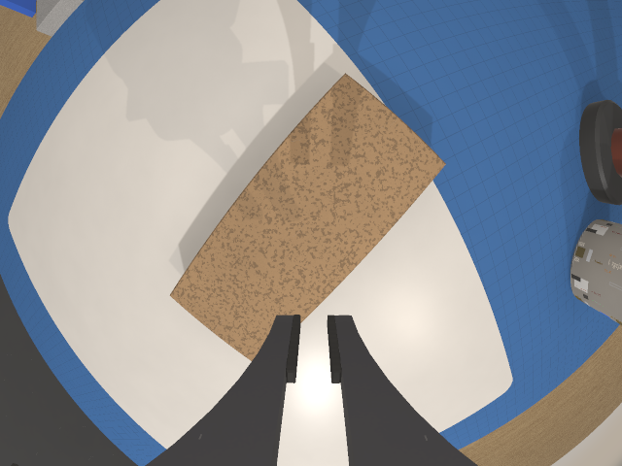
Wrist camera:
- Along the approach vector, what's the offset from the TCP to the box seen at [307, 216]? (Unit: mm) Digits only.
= 46
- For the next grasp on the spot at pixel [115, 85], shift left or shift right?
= left
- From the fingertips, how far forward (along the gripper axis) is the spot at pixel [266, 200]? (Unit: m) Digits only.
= 0.047
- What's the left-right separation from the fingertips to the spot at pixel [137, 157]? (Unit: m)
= left: 0.117
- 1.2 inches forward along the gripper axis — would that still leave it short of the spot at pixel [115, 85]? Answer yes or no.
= Yes.
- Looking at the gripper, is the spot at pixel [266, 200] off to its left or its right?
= left
